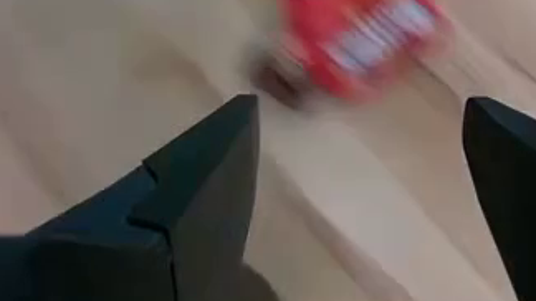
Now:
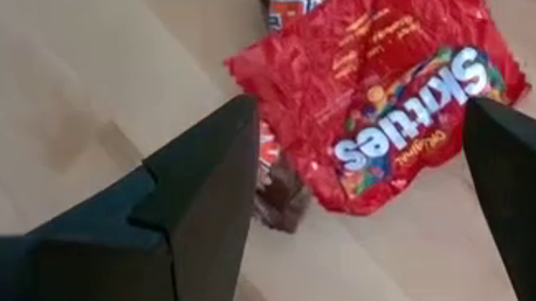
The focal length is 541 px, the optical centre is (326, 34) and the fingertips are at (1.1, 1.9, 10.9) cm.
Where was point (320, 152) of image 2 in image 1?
[325, 62]
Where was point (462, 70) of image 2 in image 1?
[412, 14]
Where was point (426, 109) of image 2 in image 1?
[389, 38]
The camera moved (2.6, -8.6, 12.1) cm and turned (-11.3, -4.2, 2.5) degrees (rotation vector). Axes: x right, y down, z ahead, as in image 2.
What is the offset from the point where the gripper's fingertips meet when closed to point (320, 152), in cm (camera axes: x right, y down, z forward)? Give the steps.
Same point in image 1: (325, 62)
Lens distortion: small
With the camera's turn undone = (325, 62) rotated by (11.3, 4.2, -2.5) degrees = (364, -46)
Parallax in y = -46 − 152 = -198 px
Pixels from centre = -46 − 34 = -80 px
Depth = (focal length × move down − pixels from centre × move ahead) ÷ parallax = (541 × (-8.6) − (-80) × 12.1) ÷ (-198) = (-4652.6 − (-968)) ÷ (-198) = -3684.6 ÷ (-198) = 18.6 cm
Right of the camera = (x − centre x) × depth ÷ focal length = (320 − 326) × 18.6 ÷ 541 = -0.2 cm
Down from the camera = (y − centre y) × depth ÷ focal length = (152 − 34) × 18.6 ÷ 541 = 4.1 cm
Offset = (right, down, depth) − fingertips = (-0.2, 4.1, 18.6) − (1.1, 1.9, 10.9) = (-1.3, 2.2, 7.7) cm
Between the fingers? no
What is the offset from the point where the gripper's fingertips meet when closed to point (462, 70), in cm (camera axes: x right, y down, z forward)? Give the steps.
Same point in image 1: (412, 14)
Lens distortion: small
With the camera's turn undone = (412, 14) rotated by (11.3, 4.2, -2.5) degrees = (453, -101)
Parallax in y = -101 − 70 = -171 px
Pixels from centre = -101 − 34 = -135 px
Depth = (focal length × move down − pixels from centre × move ahead) ÷ parallax = (541 × (-8.6) − (-135) × 12.1) ÷ (-171) = (-4652.6 − (-1633.5)) ÷ (-171) = -3019.1 ÷ (-171) = 17.7 cm
Right of the camera = (x − centre x) × depth ÷ focal length = (462 − 326) × 17.7 ÷ 541 = 4.4 cm
Down from the camera = (y − centre y) × depth ÷ focal length = (70 − 34) × 17.7 ÷ 541 = 1.2 cm
Offset = (right, down, depth) − fingertips = (4.4, 1.2, 17.7) − (1.1, 1.9, 10.9) = (3.3, -0.7, 6.8) cm
Between the fingers? no
